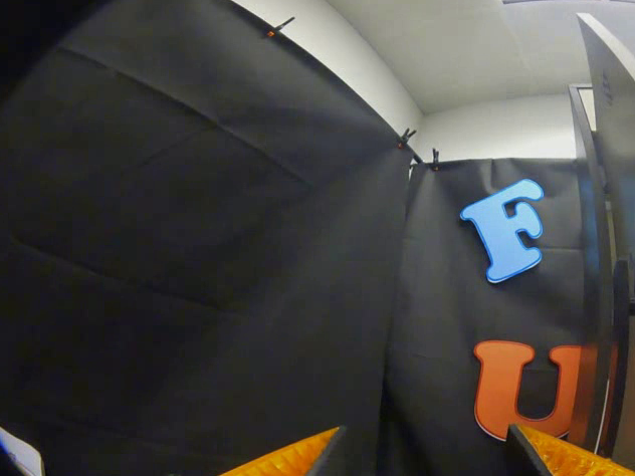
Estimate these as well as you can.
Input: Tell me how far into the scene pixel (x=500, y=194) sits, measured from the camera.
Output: Approximately 37.9 inches
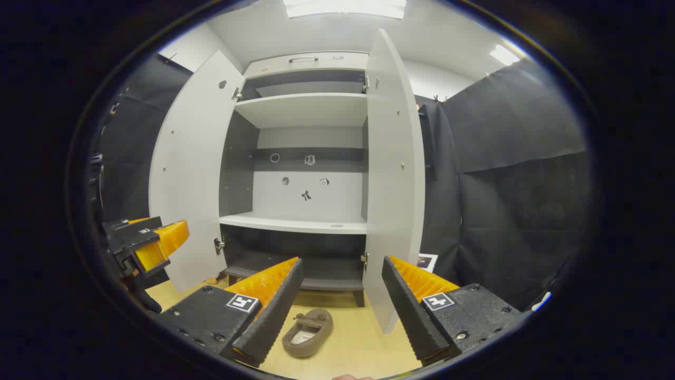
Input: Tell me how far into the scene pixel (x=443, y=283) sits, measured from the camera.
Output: Approximately 3.2 inches
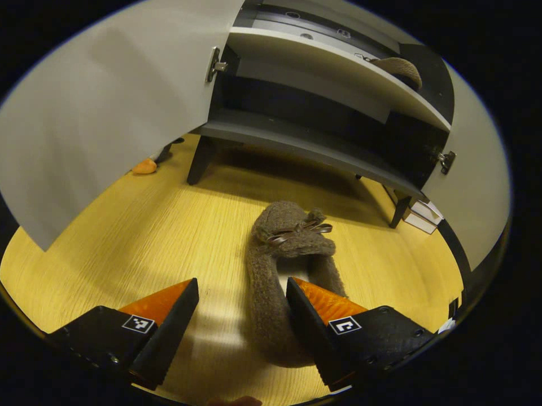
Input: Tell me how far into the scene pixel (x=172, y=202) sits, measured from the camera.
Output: Approximately 10.5 inches
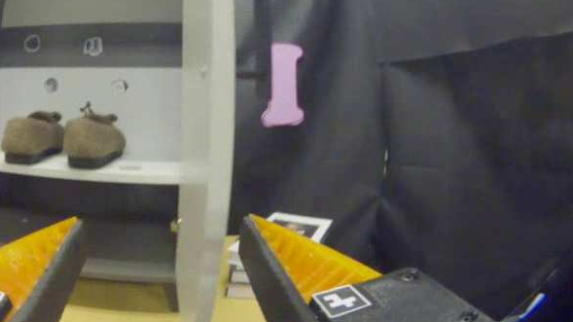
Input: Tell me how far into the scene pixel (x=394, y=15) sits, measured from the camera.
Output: Approximately 39.7 inches
